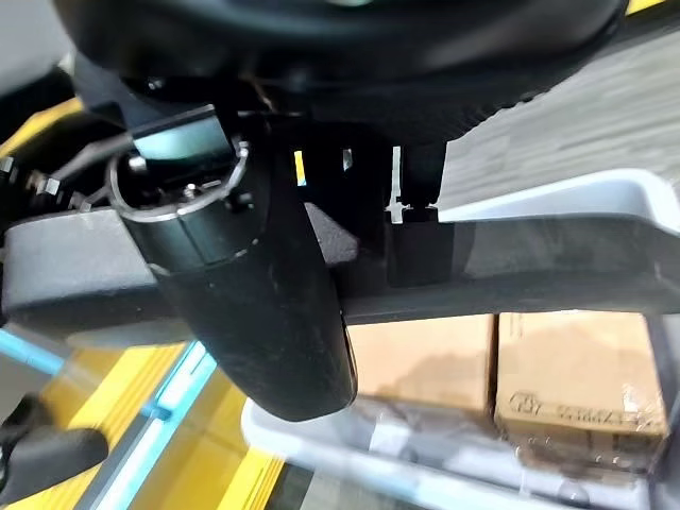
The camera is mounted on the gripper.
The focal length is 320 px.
Depth-wise, which is further back, the spot at pixel [390, 284] or the spot at pixel [522, 40]?
The spot at pixel [390, 284]

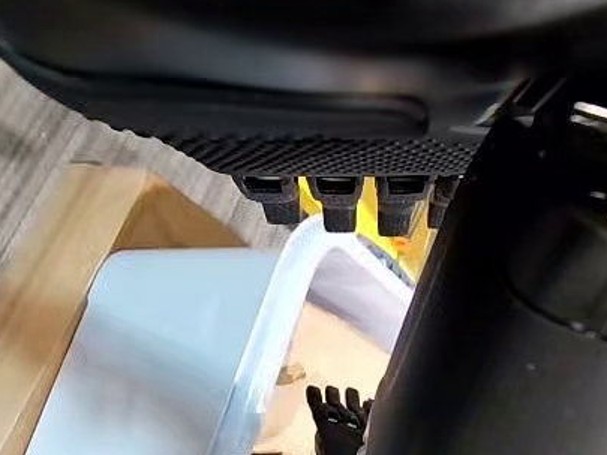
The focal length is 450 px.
Depth-wise, which is further back, the spot at pixel [378, 398] or the spot at pixel [36, 368]?
The spot at pixel [36, 368]

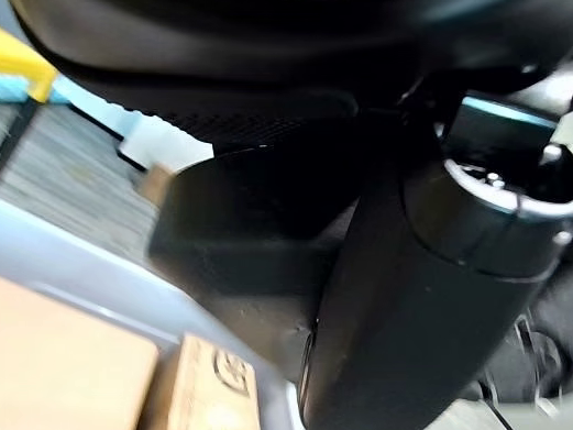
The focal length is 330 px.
Depth-wise, which is further back, the spot at pixel [419, 324] or the spot at pixel [207, 415]?
The spot at pixel [207, 415]

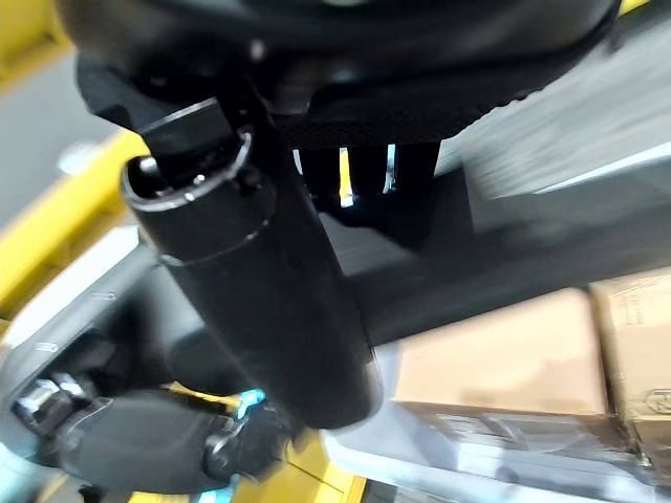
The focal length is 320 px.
Depth-wise, which is further back, the spot at pixel [302, 351] or the spot at pixel [176, 115]?
The spot at pixel [302, 351]

